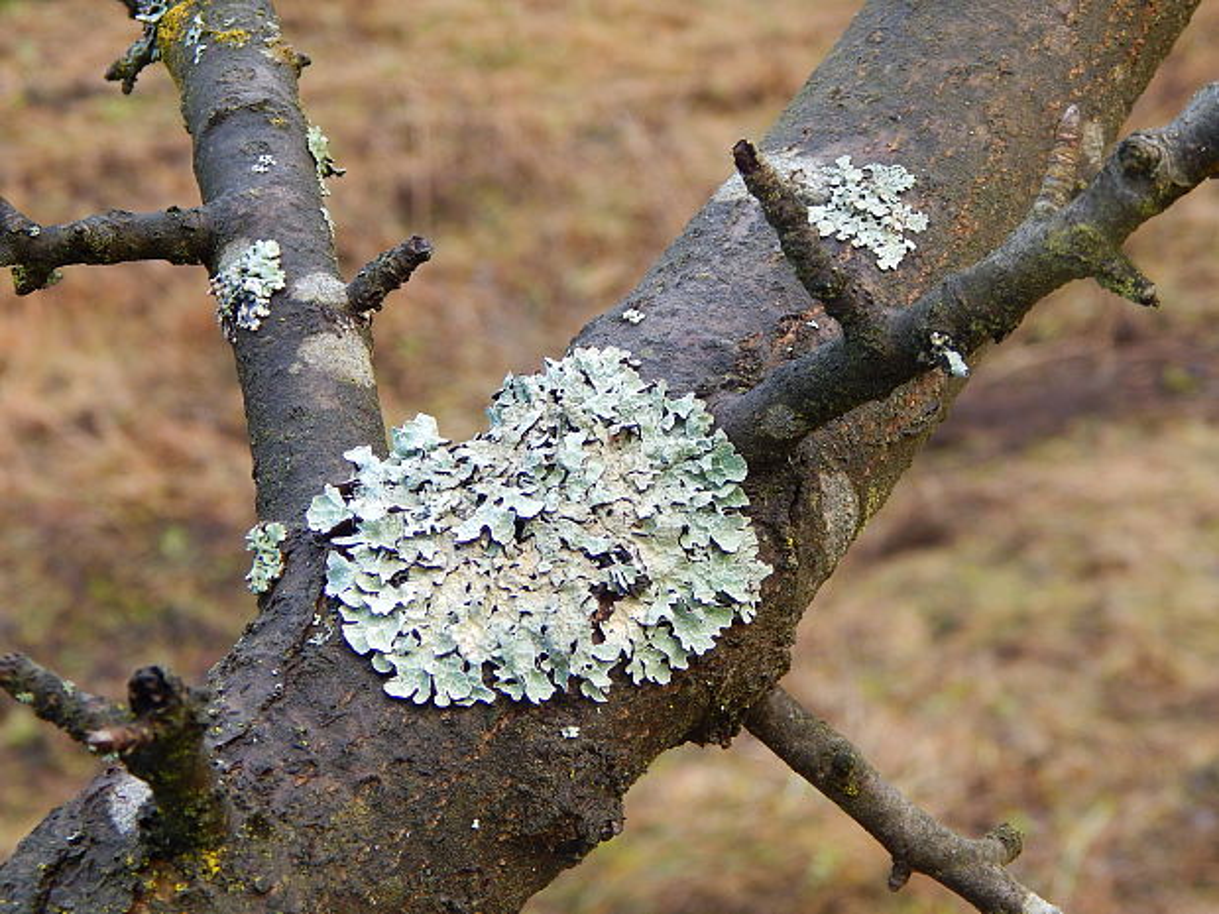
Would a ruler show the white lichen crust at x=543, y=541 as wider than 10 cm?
No
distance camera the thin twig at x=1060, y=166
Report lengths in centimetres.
35.2 cm or so.
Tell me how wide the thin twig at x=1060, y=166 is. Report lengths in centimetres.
It's about 0.6 cm across.
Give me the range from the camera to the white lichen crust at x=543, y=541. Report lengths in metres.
Maybe 0.374 m.
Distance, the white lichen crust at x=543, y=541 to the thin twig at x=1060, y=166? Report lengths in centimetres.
It's about 11.7 cm.
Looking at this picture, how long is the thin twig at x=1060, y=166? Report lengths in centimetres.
I'd guess 2.0 cm.
